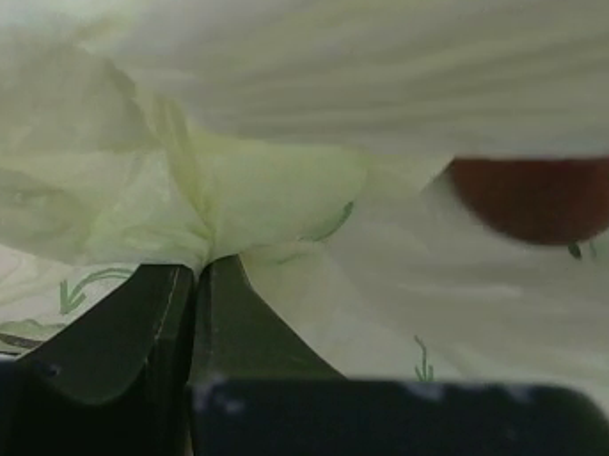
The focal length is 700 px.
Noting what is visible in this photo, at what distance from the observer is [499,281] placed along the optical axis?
0.240 m

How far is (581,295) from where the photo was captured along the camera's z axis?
0.801ft

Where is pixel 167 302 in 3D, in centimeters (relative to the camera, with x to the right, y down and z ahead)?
(-1.9, 1.0, 9.9)

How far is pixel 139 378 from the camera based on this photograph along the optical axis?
72 mm

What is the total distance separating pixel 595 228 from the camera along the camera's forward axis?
0.763 feet

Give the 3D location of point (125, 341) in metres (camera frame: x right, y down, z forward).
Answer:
(-0.022, 0.014, 0.085)

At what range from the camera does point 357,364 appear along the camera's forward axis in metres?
0.226

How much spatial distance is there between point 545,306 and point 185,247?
0.155 meters

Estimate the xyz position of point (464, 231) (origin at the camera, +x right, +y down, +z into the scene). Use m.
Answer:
(0.051, 0.001, 0.235)

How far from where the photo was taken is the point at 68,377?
0.233 feet

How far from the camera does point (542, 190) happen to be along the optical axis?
0.730ft

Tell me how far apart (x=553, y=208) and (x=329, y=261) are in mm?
71

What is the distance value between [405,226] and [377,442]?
20.3cm

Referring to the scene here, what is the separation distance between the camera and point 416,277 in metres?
0.236

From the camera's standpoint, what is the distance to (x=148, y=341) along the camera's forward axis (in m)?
0.085
